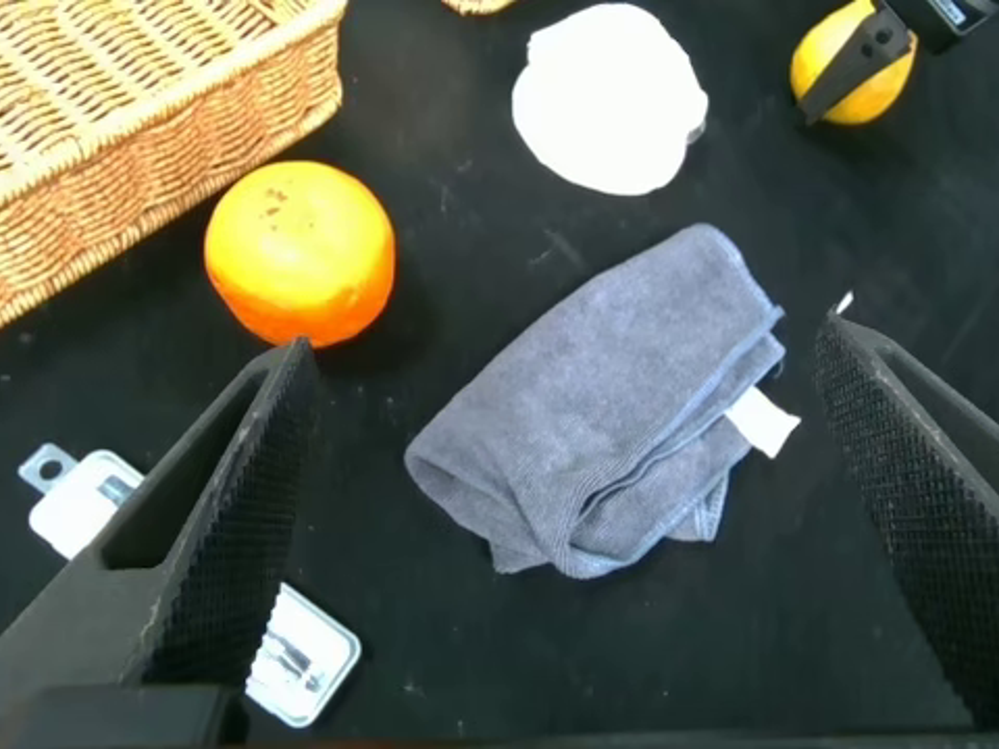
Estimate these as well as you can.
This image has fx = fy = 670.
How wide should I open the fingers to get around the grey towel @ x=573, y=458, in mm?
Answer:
119 millimeters
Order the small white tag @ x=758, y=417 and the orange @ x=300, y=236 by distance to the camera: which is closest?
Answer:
The orange
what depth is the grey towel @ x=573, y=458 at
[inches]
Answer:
10.5 inches
